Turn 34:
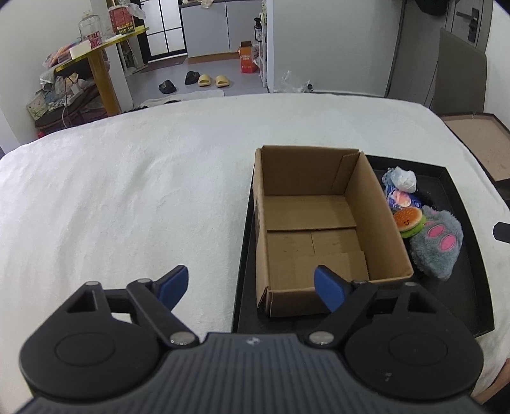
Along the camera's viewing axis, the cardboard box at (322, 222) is 34.1 cm out.
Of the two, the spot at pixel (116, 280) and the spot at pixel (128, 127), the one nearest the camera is the spot at pixel (116, 280).
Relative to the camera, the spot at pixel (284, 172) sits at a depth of 35.1 cm.
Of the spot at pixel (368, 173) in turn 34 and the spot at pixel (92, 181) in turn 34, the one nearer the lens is the spot at pixel (368, 173) in turn 34.
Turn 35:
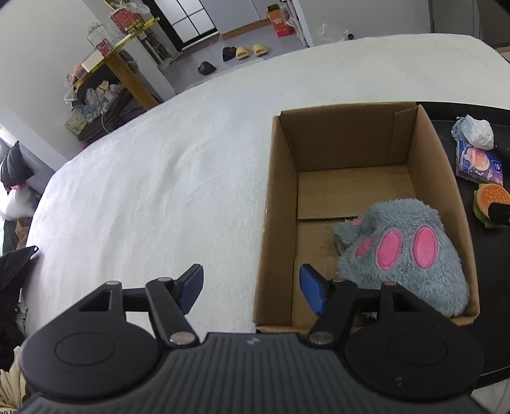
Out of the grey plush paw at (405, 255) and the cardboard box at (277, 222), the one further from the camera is the cardboard box.
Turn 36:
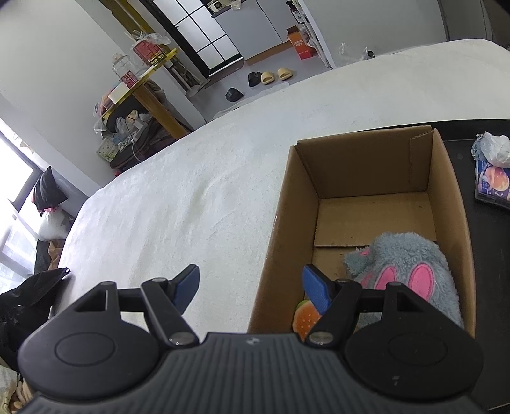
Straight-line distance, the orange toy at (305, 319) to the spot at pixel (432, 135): 20.9 cm.
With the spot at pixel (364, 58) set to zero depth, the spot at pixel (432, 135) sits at -91.7 cm.
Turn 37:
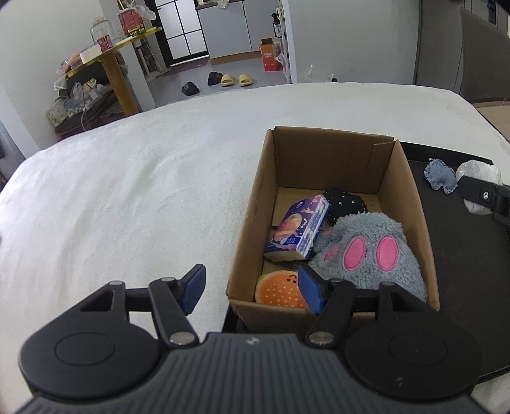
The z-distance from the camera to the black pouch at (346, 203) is 26.6 cm.
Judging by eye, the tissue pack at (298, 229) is 22.2 cm from the camera.
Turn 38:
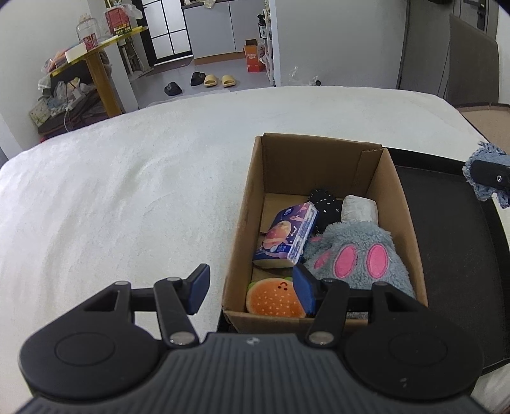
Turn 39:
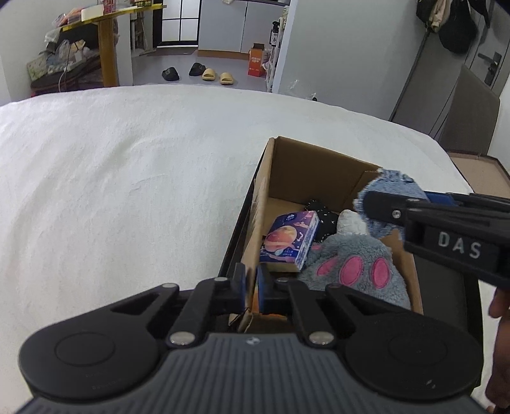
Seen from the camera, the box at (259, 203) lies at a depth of 18.0 cm.
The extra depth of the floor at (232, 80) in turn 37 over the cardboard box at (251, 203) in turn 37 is 154.2 cm.
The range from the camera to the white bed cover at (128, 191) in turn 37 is 41.3 cm.
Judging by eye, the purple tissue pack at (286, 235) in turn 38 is 22.9 cm from the camera.
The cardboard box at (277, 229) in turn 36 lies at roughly 19.4 cm from the camera.
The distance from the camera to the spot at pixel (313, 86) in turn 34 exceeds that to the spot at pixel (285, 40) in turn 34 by 25.4 cm.
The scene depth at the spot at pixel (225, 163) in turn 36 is 50.6 cm.
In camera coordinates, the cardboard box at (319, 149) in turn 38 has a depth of 26.1 cm.
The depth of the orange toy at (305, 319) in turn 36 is 19.5 cm.
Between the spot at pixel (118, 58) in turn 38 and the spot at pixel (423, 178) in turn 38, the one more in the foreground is the spot at pixel (423, 178) in turn 38.
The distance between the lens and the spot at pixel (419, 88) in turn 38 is 111.9 cm.
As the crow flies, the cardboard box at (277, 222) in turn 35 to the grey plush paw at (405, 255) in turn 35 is 10.5 cm.
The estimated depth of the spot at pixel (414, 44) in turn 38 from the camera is 97.6 cm.
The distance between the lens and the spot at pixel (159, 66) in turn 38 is 250.0 cm.
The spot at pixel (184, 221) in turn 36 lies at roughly 46.7 cm from the camera.
